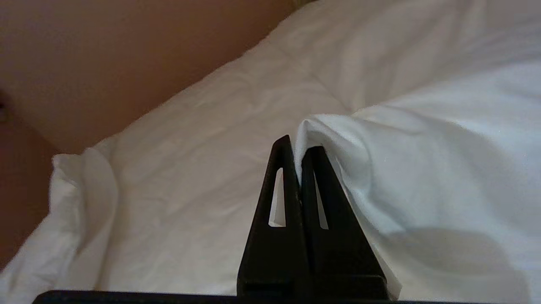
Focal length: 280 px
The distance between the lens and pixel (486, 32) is 425 mm.
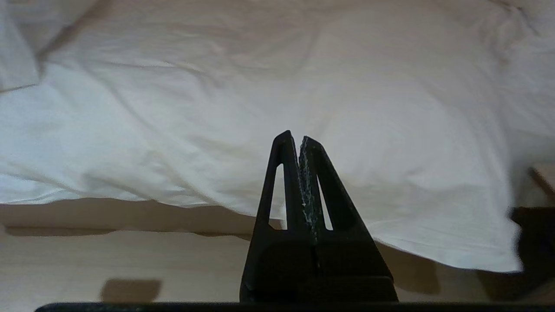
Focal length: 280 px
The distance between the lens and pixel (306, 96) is 529 mm.
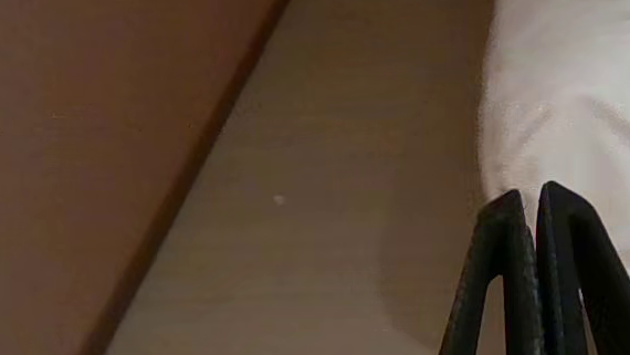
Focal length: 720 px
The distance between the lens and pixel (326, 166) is 1546 mm.
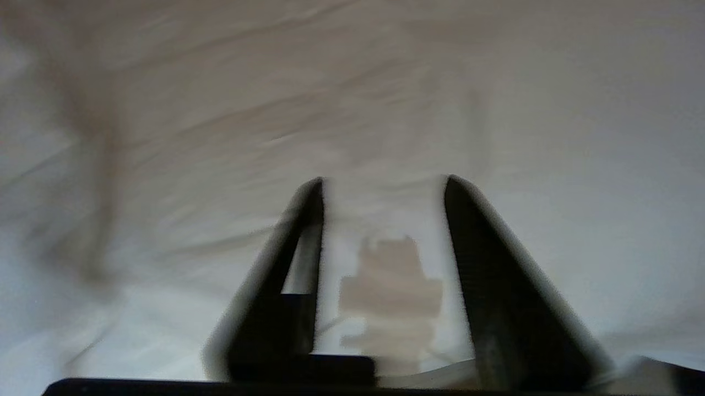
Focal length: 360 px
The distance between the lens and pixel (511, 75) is 516 mm.
